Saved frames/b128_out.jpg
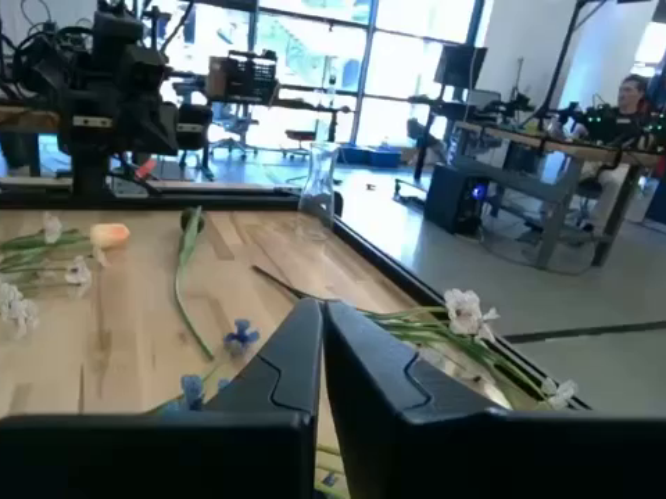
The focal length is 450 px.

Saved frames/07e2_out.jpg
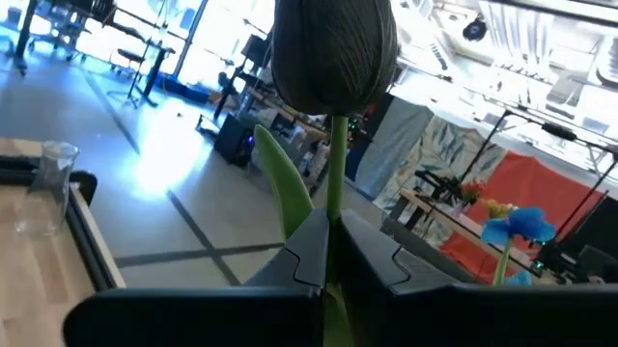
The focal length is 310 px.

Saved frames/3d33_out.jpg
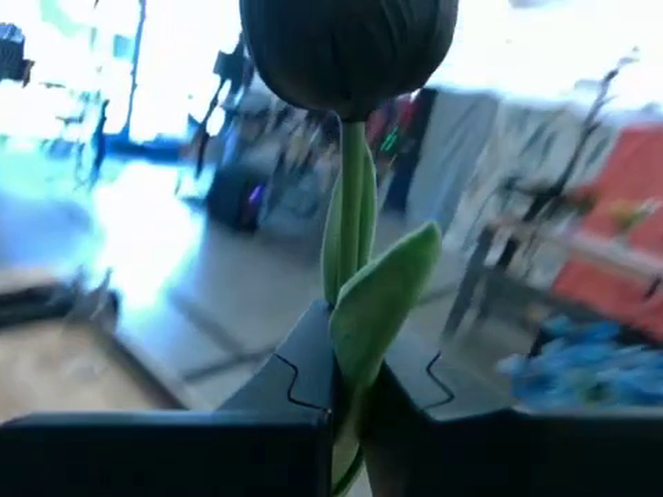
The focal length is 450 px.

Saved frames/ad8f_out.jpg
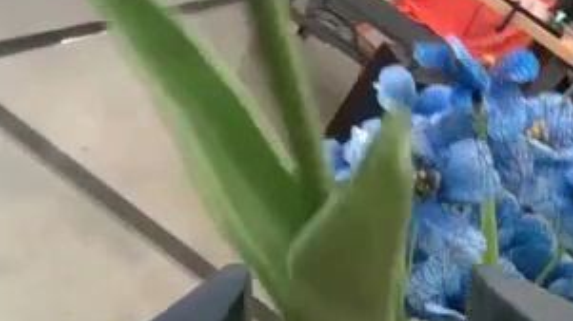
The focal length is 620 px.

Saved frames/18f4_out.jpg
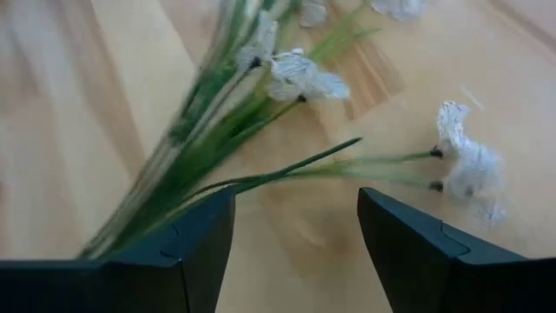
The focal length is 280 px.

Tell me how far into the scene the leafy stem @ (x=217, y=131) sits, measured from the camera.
0.14 m

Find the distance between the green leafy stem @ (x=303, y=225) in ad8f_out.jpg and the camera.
0.11 m

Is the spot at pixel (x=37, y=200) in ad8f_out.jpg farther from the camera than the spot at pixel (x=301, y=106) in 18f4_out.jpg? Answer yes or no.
yes

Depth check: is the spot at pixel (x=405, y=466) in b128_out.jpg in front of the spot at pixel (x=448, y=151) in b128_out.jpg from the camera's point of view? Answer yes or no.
yes

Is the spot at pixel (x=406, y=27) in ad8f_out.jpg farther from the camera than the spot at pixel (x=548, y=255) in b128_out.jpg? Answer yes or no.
no

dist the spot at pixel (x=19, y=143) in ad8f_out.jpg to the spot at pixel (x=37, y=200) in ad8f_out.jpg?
0.22 m

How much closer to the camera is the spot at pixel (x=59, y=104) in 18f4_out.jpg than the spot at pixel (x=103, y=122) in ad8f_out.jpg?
1.84 m

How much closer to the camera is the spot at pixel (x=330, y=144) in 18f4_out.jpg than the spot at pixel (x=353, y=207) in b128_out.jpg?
3.94 m

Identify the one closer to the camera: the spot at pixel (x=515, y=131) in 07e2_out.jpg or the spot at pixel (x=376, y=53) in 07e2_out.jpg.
the spot at pixel (x=376, y=53) in 07e2_out.jpg

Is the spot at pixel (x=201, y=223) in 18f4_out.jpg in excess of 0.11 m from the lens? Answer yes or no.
no

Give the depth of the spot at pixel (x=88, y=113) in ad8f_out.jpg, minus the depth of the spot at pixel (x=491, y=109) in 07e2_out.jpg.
-2.50 m

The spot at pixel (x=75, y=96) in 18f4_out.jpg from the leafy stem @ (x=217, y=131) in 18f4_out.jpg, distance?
0.11 m

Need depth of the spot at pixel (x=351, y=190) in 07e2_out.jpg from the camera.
5.23 m

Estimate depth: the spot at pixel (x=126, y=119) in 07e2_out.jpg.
3.33 m

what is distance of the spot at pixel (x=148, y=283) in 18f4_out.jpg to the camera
0.05 m

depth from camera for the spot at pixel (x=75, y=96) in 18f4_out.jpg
0.18 m

